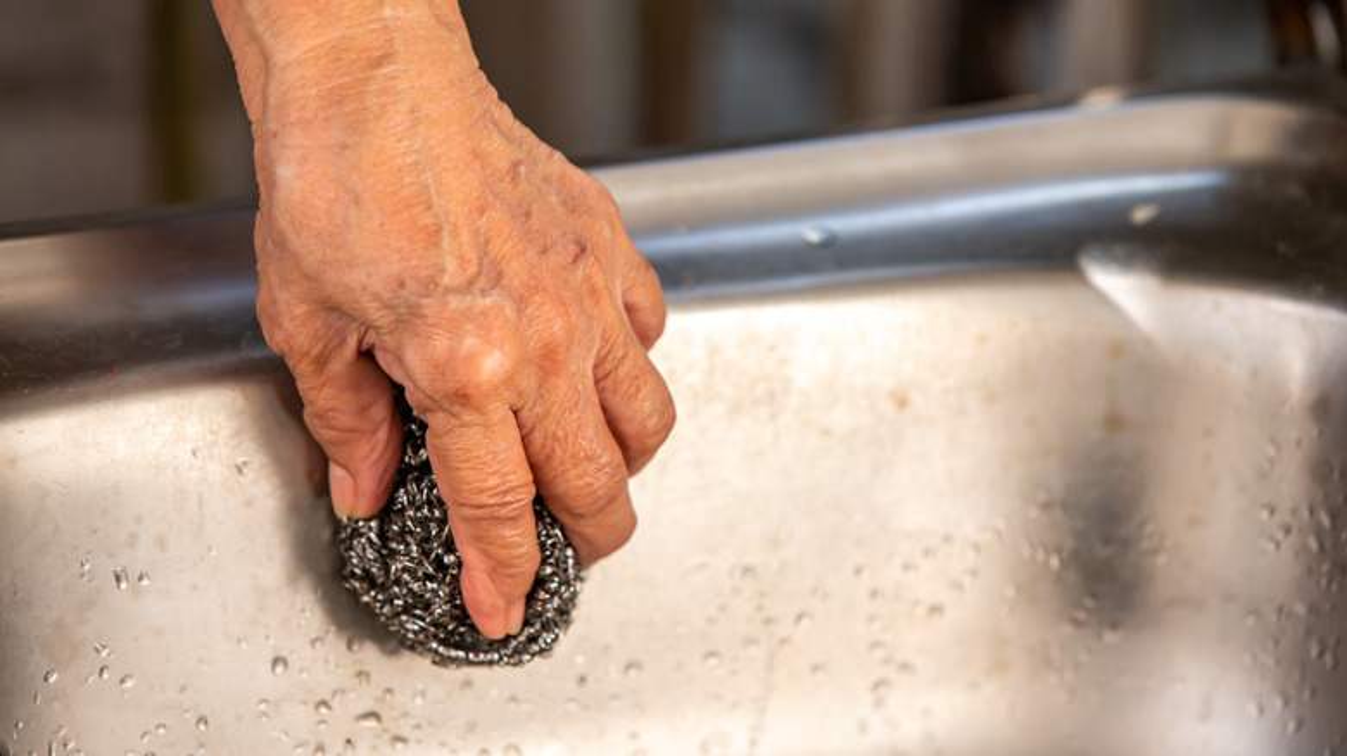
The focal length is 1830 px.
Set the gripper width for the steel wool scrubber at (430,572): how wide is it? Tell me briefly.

About 6.3cm across.

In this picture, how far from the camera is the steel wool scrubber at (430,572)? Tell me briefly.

47.8cm from the camera.

